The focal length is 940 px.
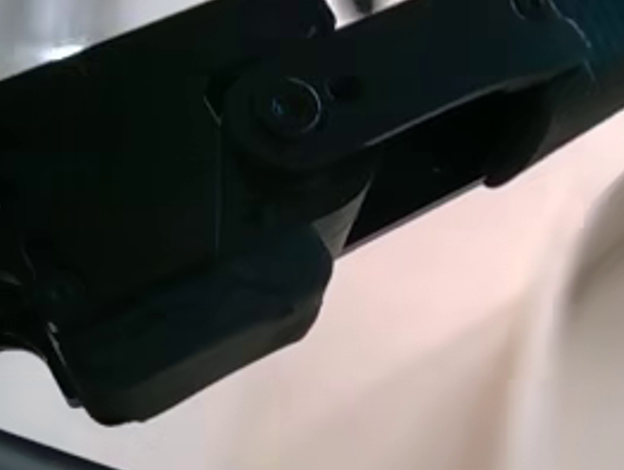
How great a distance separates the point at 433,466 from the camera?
773mm

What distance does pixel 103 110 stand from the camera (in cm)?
8.4

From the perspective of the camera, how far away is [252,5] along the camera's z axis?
90 millimetres

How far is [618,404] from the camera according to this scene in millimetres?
834

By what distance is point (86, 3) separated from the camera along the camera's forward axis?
38.6cm

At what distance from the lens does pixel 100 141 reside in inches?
3.26

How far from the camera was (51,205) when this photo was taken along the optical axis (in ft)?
0.264

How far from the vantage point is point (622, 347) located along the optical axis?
0.865 meters
